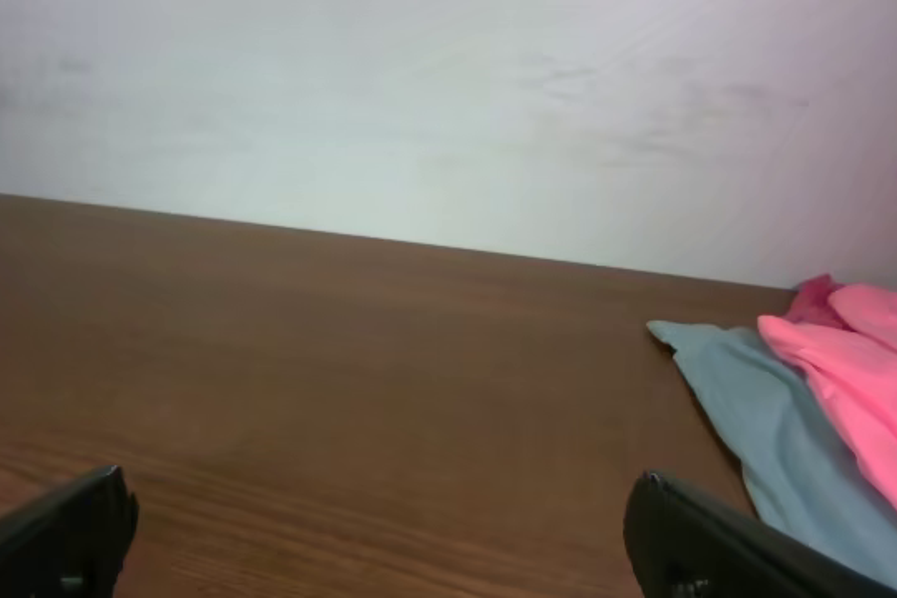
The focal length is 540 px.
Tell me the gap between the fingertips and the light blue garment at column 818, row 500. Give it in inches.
Roughly 13.1 in.
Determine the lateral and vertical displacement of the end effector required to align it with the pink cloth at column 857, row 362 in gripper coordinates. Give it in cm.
33.8 cm to the right and 12.9 cm down.
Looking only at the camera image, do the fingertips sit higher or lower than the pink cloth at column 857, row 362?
Lower.
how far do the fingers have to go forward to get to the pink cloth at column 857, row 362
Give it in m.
Roughly 0.256 m.
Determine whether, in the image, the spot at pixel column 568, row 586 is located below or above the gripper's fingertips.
Below.
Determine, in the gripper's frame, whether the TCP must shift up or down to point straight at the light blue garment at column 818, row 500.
Down.
